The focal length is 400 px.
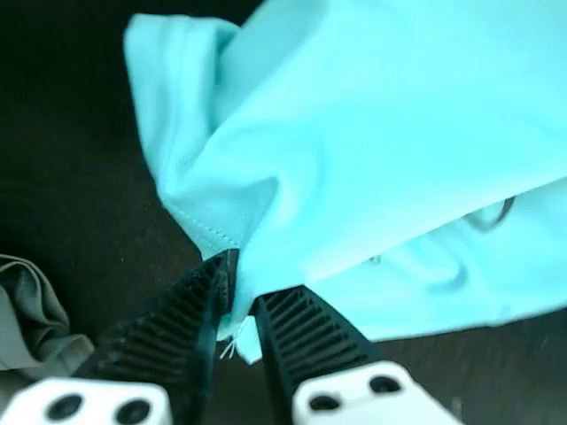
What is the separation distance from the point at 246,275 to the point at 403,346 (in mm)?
143

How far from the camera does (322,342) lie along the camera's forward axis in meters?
0.092

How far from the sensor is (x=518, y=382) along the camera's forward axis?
0.761ft

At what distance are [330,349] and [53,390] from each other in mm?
55

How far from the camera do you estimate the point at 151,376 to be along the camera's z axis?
0.266 ft

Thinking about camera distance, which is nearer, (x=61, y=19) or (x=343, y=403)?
(x=343, y=403)

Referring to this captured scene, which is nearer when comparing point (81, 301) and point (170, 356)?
point (170, 356)

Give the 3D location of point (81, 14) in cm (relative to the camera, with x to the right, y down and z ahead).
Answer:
(-8.8, -8.7, 17.5)

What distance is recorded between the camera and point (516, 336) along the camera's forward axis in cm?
22.3

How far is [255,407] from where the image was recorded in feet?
0.833

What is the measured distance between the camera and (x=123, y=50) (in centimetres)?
18.0

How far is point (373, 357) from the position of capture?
0.087 meters

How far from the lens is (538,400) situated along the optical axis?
0.236 metres

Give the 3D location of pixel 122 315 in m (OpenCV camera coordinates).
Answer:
(-0.092, 0.059, 0.231)

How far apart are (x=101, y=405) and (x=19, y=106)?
17.4cm

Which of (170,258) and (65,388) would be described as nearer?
(65,388)

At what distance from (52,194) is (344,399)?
7.44 inches
